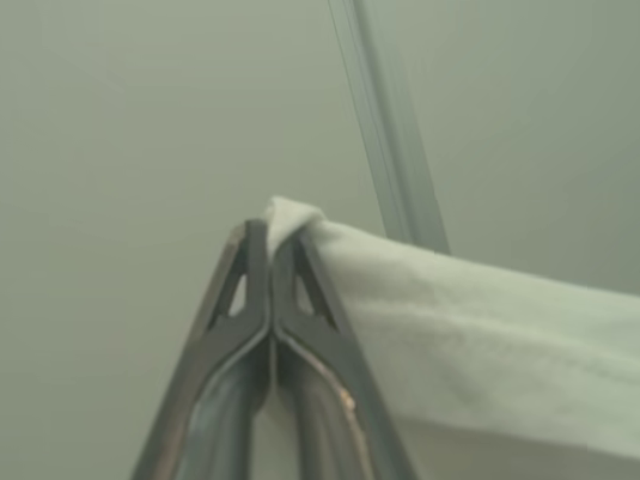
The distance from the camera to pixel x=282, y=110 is 448 mm.
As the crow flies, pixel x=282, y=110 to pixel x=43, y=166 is 180 mm.
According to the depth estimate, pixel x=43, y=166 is 396 mm from the camera.
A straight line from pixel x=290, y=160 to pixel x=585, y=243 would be 262 mm long.
